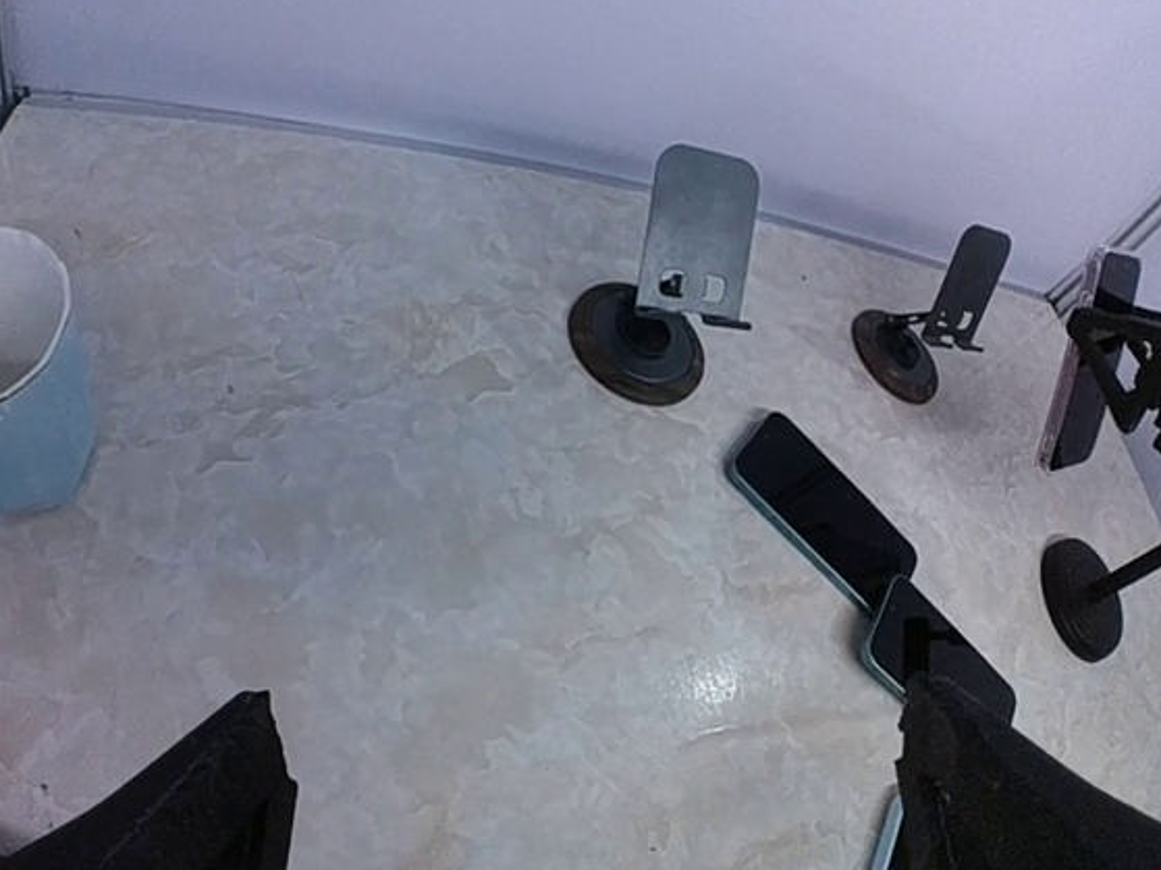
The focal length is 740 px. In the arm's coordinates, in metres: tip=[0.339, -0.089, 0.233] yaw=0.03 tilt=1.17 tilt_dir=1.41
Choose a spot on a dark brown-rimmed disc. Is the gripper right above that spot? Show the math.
Dark brown-rimmed disc: at (649, 360)
Where the gripper would land: (377, 817)
Gap right in the image ≈ 0.133 m
Gap up in the image ≈ 0.270 m
Image right, in the arm's axes = (cos(yaw), sin(yaw)) = (cos(0.03), sin(0.03)) = (1.000, 0.030)
Image up, in the arm's axes = (-sin(yaw), cos(yaw)) = (-0.030, 1.000)
Move = gap right × image right + gap up × image up = 0.133 × (1.000, 0.030) + 0.270 × (-0.030, 1.000) = (0.125, 0.274) m
New position = tip + move = (0.339, -0.089) + (0.125, 0.274) = (0.464, 0.185) m
Distance to move = √(0.125² + 0.274²) = 0.301 m
Lined up (within 0.02 m)? 0.301 ≥ 0.02, so no
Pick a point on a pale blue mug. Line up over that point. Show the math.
Pale blue mug: at (7, 428)
Where the gripper would land: (377, 817)
Gap right in the image ≈ -0.158 m
Gap up in the image ≈ 0.092 m
Image right, in the arm's axes = (cos(yaw), sin(yaw)) = (cos(0.03), sin(0.03)) = (1.000, 0.030)
Image up, in the arm's axes = (-sin(yaw), cos(yaw)) = (-0.030, 1.000)
Move = gap right × image right + gap up × image up = -0.158 × (1.000, 0.030) + 0.092 × (-0.030, 1.000) = (-0.161, 0.087) m
New position = tip + move = (0.339, -0.089) + (-0.161, 0.087) = (0.178, -0.002) m
Distance to move = √((-0.161)² + 0.087²) = 0.183 m
Already lined up (within 0.02 m)? 0.183 ≥ 0.02, so no
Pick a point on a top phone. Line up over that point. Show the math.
Top phone: at (777, 470)
Where the gripper would land: (377, 817)
Gap right in the image ≈ 0.219 m
Gap up in the image ≈ 0.210 m
Image right, in the arm's axes = (cos(yaw), sin(yaw)) = (cos(0.03), sin(0.03)) = (1.000, 0.030)
Image up, in the arm's axes = (-sin(yaw), cos(yaw)) = (-0.030, 1.000)
Move = gap right × image right + gap up × image up = 0.219 × (1.000, 0.030) + 0.210 × (-0.030, 1.000) = (0.213, 0.217) m
New position = tip + move = (0.339, -0.089) + (0.213, 0.217) = (0.552, 0.128) m
Distance to move = √(0.213² + 0.217²) = 0.304 m
Already lined up (within 0.02 m)? 0.304 ≥ 0.02, so no
